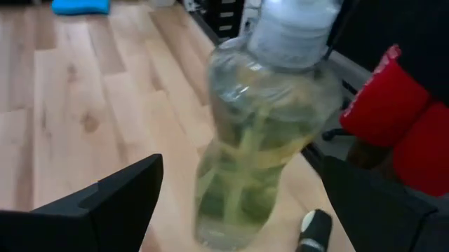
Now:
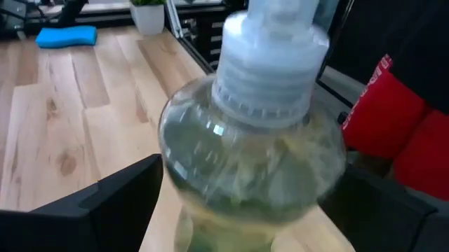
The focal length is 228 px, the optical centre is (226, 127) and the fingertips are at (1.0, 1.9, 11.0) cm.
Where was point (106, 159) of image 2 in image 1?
[126, 122]
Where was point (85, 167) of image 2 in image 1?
[106, 127]
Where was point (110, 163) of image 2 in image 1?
[129, 125]
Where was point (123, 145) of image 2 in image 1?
[140, 110]
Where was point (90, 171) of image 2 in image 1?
[112, 131]
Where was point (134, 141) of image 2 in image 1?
[150, 106]
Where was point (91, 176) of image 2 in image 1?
[112, 135]
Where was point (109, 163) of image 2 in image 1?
[128, 125]
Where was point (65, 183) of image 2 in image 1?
[89, 139]
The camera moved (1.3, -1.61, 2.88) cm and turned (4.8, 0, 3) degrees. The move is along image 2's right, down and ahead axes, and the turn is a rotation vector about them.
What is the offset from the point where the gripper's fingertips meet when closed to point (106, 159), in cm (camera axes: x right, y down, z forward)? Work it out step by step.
Same point in image 1: (126, 122)
Lens distortion: small
Corrected for the turn = (126, 122) rotated by (-4.8, 0, -3) degrees = (126, 146)
Parallax in x = 126 - 106 = 20 px
Pixels from centre = 126 - 226 = -100 px
Depth = (focal length * move right - pixels from centre * move ahead) / parallax = (228 * 1.3 - (-100) * 2.88) / 20 = (296.4 - (-288)) / 20 = 584.4 / 20 = 29.2 cm
Right of the camera = (x - centre x) * depth / focal length = (106 - 226) * 29.2 / 228 = -15.4 cm
Down from the camera = (y - centre y) * depth / focal length = (159 - 127) * 29.2 / 228 = 4.1 cm
From the fingertips = (right, down, depth) - fingertips = (-15.4, 4.1, 29.2) - (1.0, 1.9, 11.0) = (-16.4, 2.2, 18.2) cm
Between the fingers? no
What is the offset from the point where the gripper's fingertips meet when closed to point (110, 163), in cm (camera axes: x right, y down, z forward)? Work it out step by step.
Same point in image 1: (129, 125)
Lens distortion: small
Corrected for the turn = (129, 125) rotated by (-4.8, 0, -3) degrees = (129, 149)
Parallax in x = 129 - 110 = 19 px
Pixels from centre = 129 - 226 = -97 px
Depth = (focal length * move right - pixels from centre * move ahead) / parallax = (228 * 1.3 - (-97) * 2.88) / 19 = (296.4 - (-279.36)) / 19 = 575.76 / 19 = 30.3 cm
Right of the camera = (x - centre x) * depth / focal length = (110 - 226) * 30.3 / 228 = -15.4 cm
Down from the camera = (y - centre y) * depth / focal length = (163 - 127) * 30.3 / 228 = 4.8 cm
From the fingertips = (right, down, depth) - fingertips = (-15.4, 4.8, 30.3) - (1.0, 1.9, 11.0) = (-16.4, 2.9, 19.3) cm
Between the fingers? no
